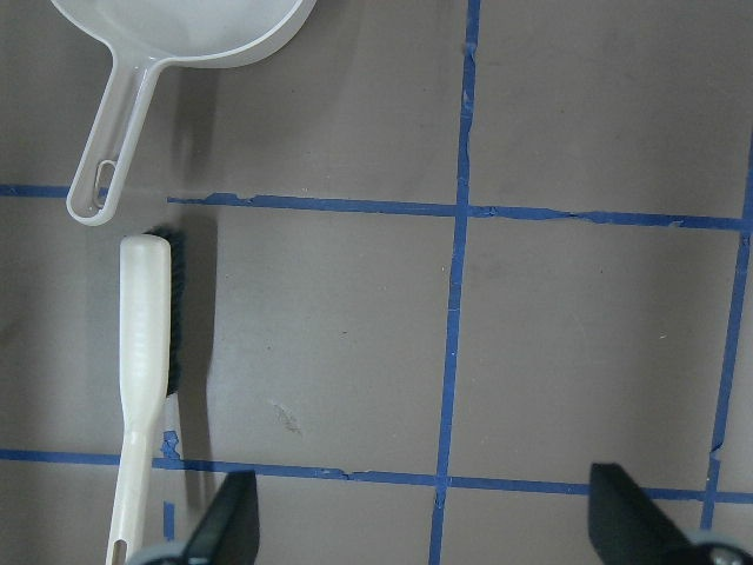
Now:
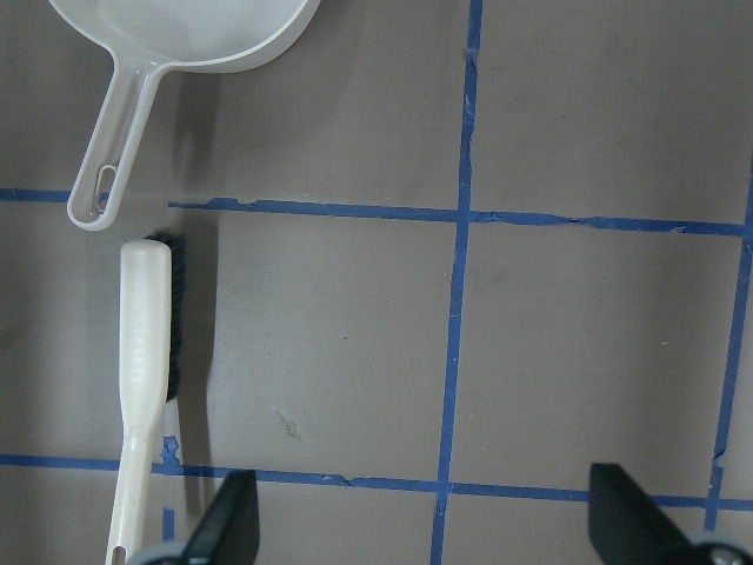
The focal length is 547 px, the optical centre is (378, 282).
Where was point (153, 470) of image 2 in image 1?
[154, 464]
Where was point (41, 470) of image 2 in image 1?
[42, 465]
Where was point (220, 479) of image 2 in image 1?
[220, 474]
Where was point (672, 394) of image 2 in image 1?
[670, 388]
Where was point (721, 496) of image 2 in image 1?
[719, 489]
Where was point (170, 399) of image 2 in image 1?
[170, 394]
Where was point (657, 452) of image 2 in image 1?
[655, 445]
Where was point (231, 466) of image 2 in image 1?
[231, 461]
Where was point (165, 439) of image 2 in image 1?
[165, 434]
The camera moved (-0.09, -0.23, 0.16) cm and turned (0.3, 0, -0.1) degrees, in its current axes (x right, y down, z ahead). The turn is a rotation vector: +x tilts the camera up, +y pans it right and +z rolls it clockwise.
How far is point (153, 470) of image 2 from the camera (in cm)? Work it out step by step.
In image 1: (154, 464)
Lens distortion: small
Without the rotation = (154, 464) rotated by (-0.3, 0, 0.1) degrees = (153, 467)
Parallax in y = 467 - 470 = -3 px, too small to triangulate
Depth: about 49.1 cm
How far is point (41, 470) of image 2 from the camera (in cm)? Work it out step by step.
In image 1: (42, 465)
Lens distortion: small
Without the rotation = (42, 465) rotated by (-0.3, 0, 0.1) degrees = (41, 468)
Parallax in y = 468 - 470 = -2 px, too small to triangulate
Depth: about 49.7 cm
